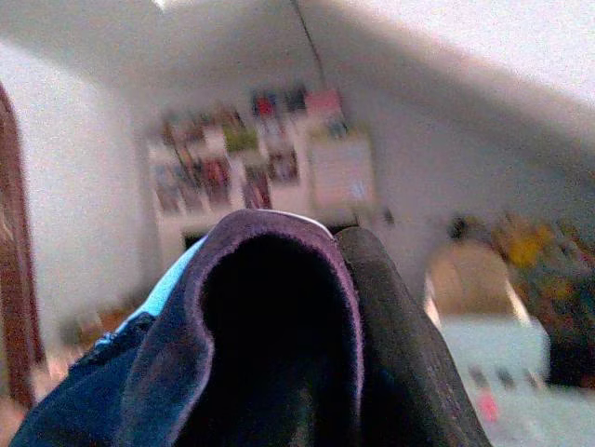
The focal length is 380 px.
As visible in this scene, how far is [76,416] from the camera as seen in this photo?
0.081m

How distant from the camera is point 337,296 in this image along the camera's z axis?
0.064 m

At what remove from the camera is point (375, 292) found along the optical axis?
2.68 inches

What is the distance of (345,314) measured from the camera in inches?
2.48

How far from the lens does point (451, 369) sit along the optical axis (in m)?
0.064
